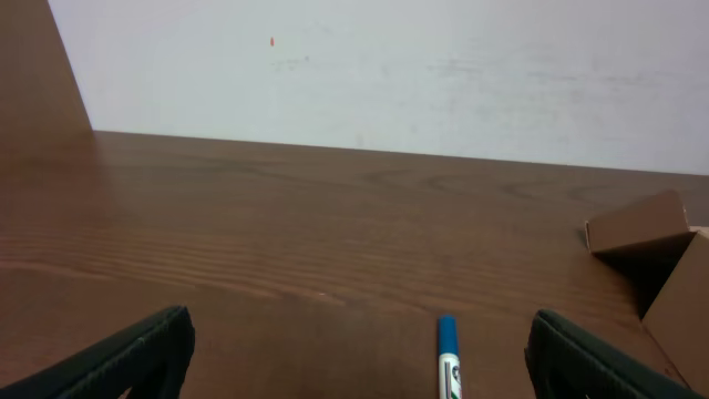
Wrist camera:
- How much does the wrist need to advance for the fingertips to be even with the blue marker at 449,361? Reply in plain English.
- For the fingertips to be even with the blue marker at 449,361, the arm must advance 111mm.
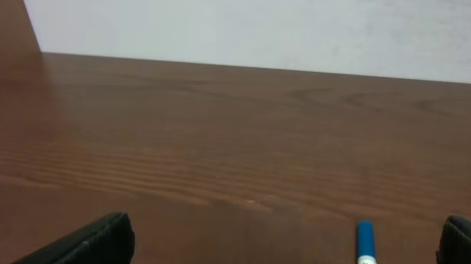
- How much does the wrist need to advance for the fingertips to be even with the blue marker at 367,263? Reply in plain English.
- For the fingertips to be even with the blue marker at 367,263, the arm must advance 111mm.
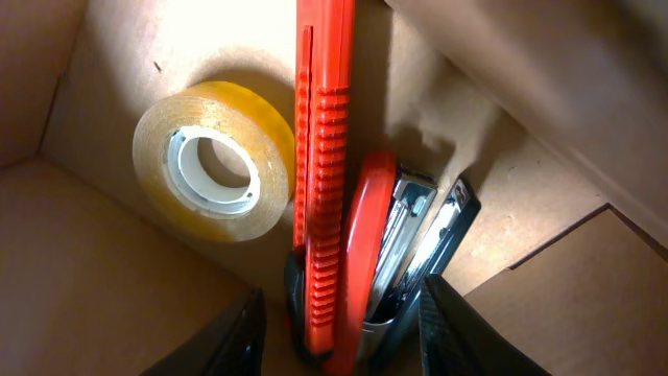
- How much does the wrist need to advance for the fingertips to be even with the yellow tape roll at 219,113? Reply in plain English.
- For the fingertips to be even with the yellow tape roll at 219,113, the arm must advance 35mm.
